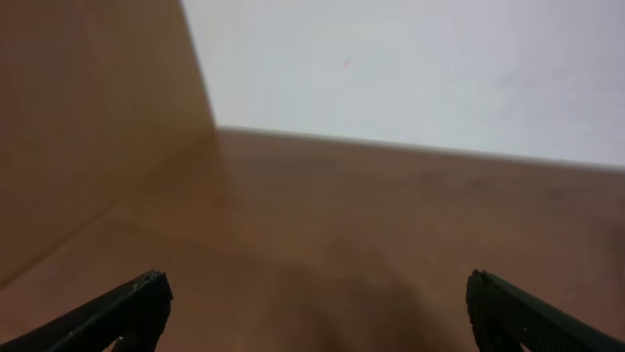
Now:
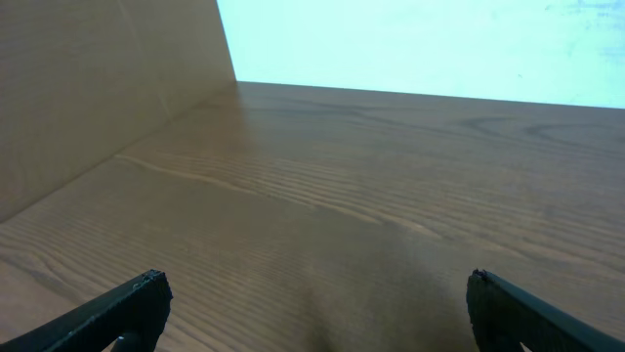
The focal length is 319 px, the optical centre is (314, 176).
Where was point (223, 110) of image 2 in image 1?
[205, 160]
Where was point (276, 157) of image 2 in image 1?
[258, 213]
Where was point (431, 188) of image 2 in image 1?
[391, 243]
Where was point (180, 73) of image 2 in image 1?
[164, 128]
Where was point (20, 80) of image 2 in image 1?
[22, 156]
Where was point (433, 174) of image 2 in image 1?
[393, 229]
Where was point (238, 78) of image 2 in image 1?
[219, 123]
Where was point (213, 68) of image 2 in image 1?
[195, 119]
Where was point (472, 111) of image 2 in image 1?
[427, 163]
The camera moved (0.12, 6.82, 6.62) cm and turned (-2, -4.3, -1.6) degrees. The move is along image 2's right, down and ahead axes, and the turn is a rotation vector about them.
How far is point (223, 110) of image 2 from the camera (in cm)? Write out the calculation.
In image 1: (205, 160)
Lens distortion: small
Without the rotation = (205, 160) rotated by (2, 4.3, 1.6) degrees = (232, 147)
Disparity in y = 147 - 110 = 37 px
Pixels from centre = 147 - 176 = -29 px
Depth = (focal length * move down - pixels from centre * move ahead) / disparity = (319 * 6.82 - (-29) * 6.62) / 37 = (2175.58 - (-191.98)) / 37 = 2367.56 / 37 = 64.0 cm
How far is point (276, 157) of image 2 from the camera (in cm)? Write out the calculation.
In image 1: (258, 213)
Lens distortion: small
Without the rotation = (258, 213) rotated by (2, 4.3, 1.6) degrees = (282, 200)
Disparity in y = 200 - 157 = 43 px
Pixels from centre = 200 - 176 = 24 px
Depth = (focal length * move down - pixels from centre * move ahead) / disparity = (319 * 6.82 - 24 * 6.62) / 43 = (2175.58 - 158.88) / 43 = 2016.7 / 43 = 46.9 cm
